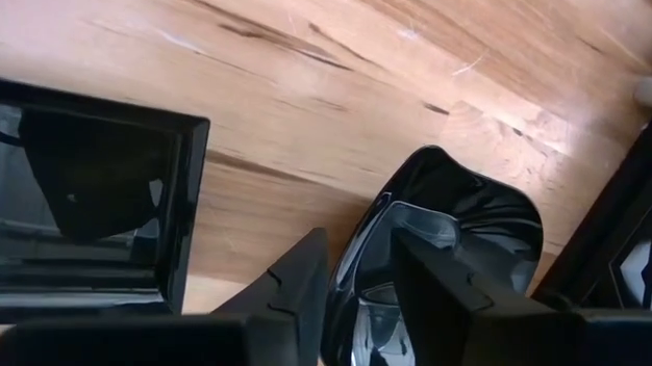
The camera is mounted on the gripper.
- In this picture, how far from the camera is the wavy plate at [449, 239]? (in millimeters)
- The picture puts the wavy plate at [449, 239] at a depth of 125 millimeters.
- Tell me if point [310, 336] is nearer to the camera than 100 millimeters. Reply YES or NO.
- YES.
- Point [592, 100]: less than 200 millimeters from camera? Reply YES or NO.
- YES.
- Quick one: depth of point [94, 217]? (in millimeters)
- The z-distance from the camera to point [94, 217] is 93 millimeters.
